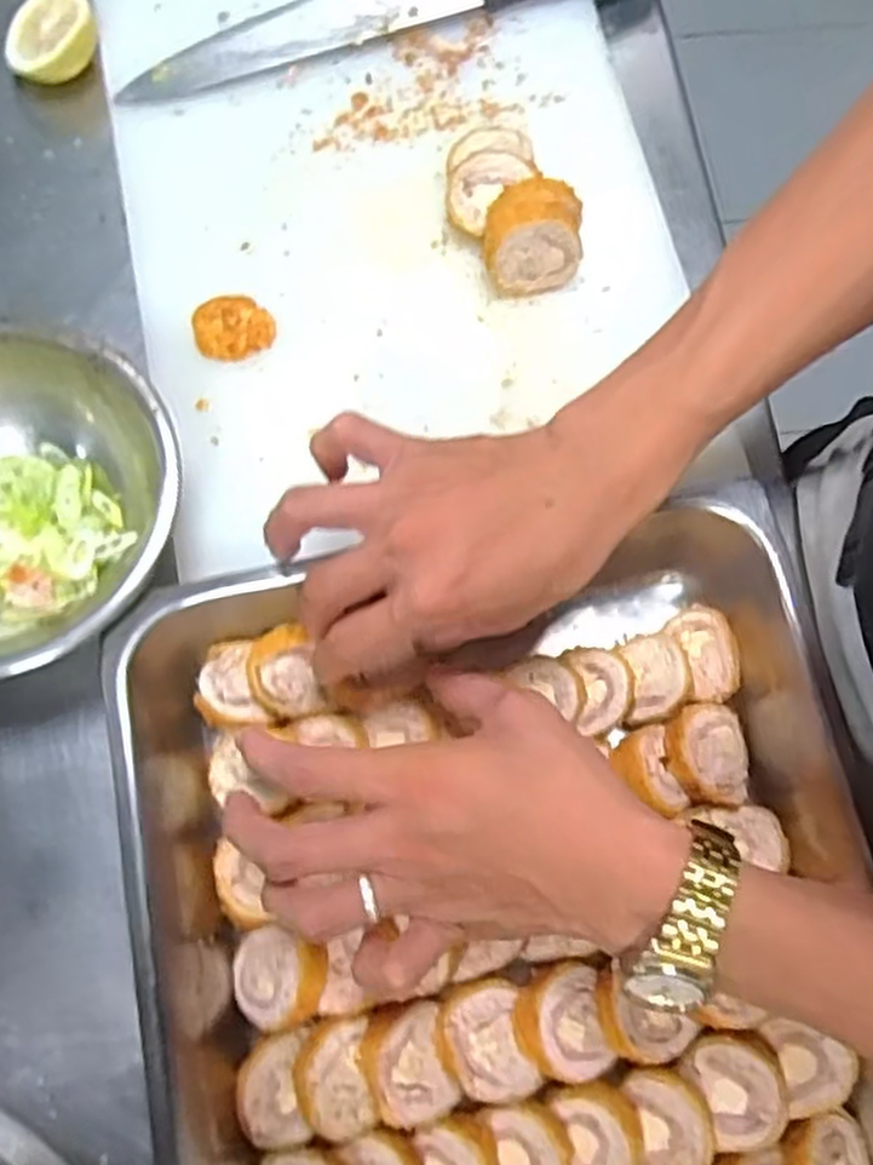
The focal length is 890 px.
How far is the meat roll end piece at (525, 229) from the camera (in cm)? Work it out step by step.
Edge pixels: (532, 177), (532, 296)
Physical span ~ 6.6 cm
Span in pixels = 296 - 177 = 119 px
Depth = focal length * physical span / span in pixels = 890 * 6.6 / 119 = 49.4 cm
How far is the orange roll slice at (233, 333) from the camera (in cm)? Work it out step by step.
Edge pixels: (191, 328), (277, 328)
Physical span ~ 4.7 cm
Span in pixels = 277 - 191 = 86 px
Depth = focal length * physical span / span in pixels = 890 * 4.7 / 86 = 48.6 cm
